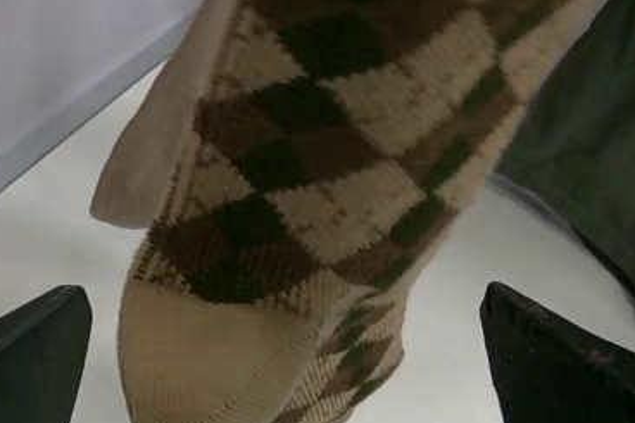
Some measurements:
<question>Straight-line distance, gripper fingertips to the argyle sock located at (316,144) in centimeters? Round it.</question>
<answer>~5 centimeters</answer>
